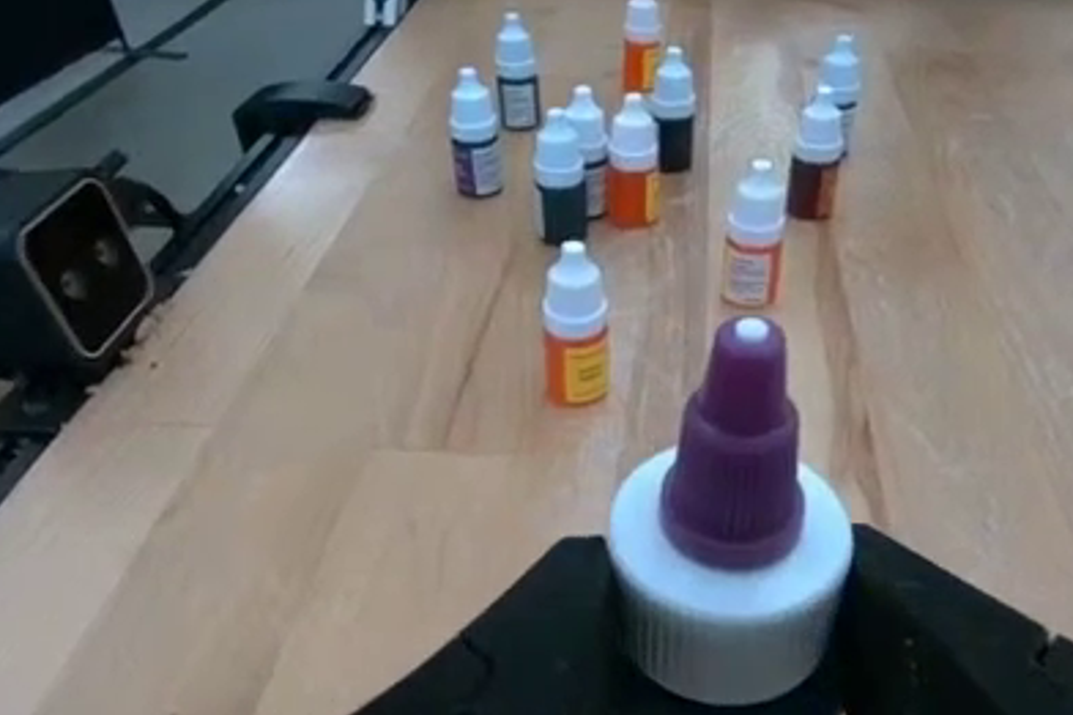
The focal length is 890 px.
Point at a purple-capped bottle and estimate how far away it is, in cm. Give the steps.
Position in the image: (726, 516)
Endpoints: (622, 603), (835, 612)
Size in pixels = sqrt((835 - 622)^2 + (612 - 603)^2) = 213 px
Real size ≈ 2.3 cm
Distance from the camera = focal length * real size / size in pixels = 890 * 2.3 / 213 = 9.6 cm
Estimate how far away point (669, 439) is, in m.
0.253
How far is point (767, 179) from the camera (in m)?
0.279
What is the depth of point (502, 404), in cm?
26.5
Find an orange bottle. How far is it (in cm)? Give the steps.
Position in the image: (636, 182)
Endpoints: (632, 94), (632, 228)
Size in pixels = 228 - 94 = 134 px
Real size ≈ 4.9 cm
Distance from the camera = focal length * real size / size in pixels = 890 * 4.9 / 134 = 32.5 cm
